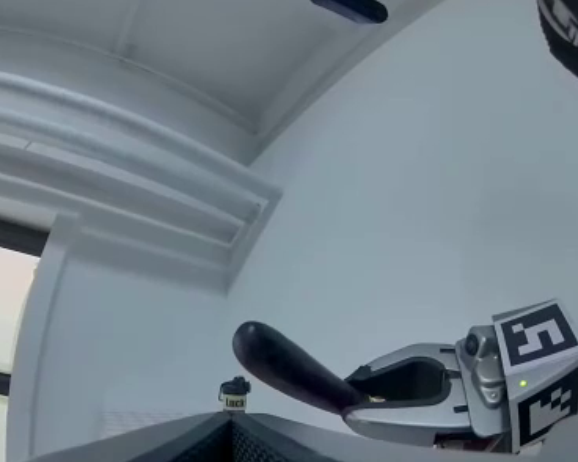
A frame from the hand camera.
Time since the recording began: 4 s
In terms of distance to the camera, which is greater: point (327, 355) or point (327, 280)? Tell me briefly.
Point (327, 280) sits farther back.

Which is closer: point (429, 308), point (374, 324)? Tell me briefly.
Point (429, 308) is closer to the camera.

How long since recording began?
4 s

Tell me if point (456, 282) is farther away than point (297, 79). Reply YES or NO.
NO

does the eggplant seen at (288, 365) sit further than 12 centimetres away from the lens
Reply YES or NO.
YES

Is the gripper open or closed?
Hard to tell from this view

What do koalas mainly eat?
Eucalyptus leaves

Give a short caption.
Dark, rounded object against pale walls

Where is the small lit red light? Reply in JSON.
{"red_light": null, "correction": "the small lit light is green", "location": "lower right, by the black-and-white markers"}

